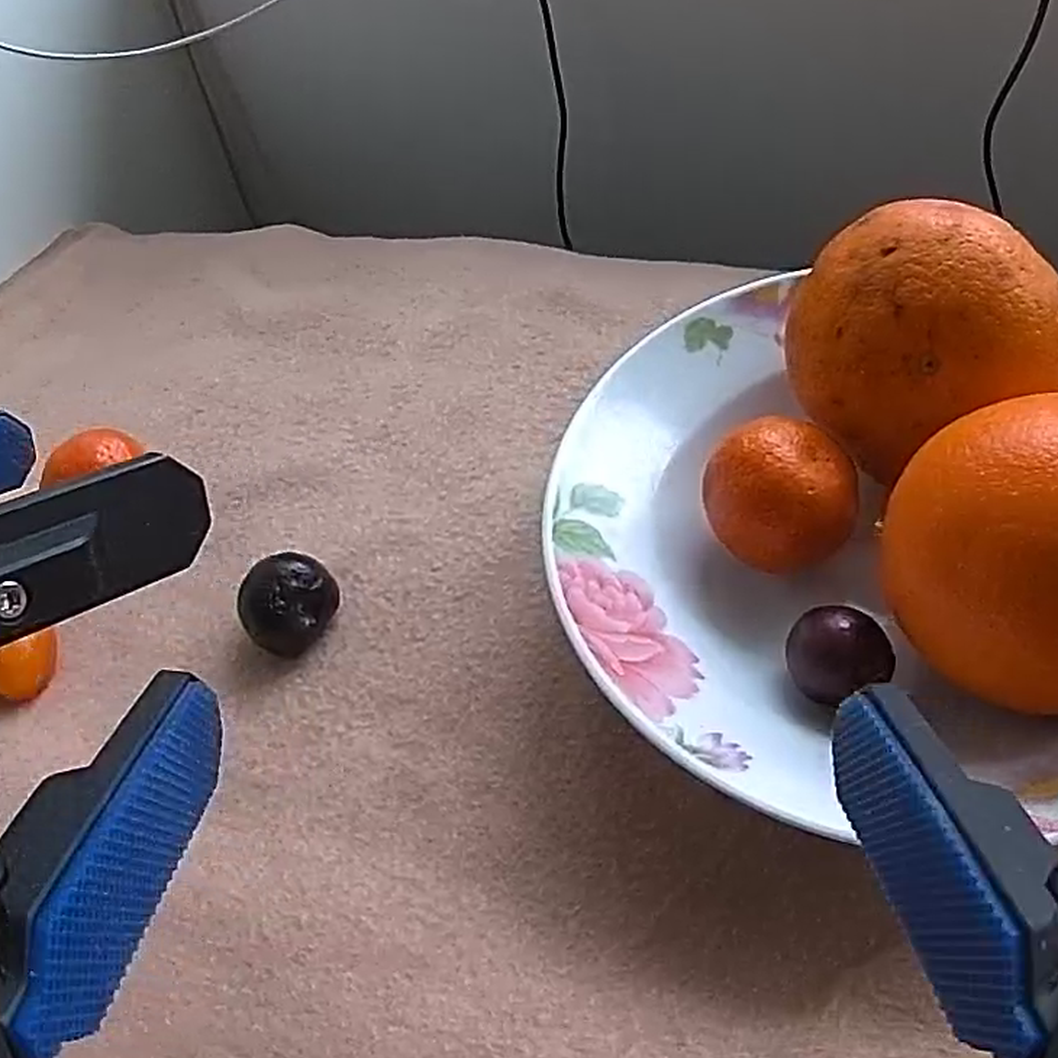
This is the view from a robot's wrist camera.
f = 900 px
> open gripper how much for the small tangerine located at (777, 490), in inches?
1.5 in
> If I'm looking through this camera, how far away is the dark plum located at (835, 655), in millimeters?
171 mm
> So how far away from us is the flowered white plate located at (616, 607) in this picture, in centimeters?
18.7 cm
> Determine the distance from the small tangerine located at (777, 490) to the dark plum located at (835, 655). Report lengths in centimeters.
4.0 cm
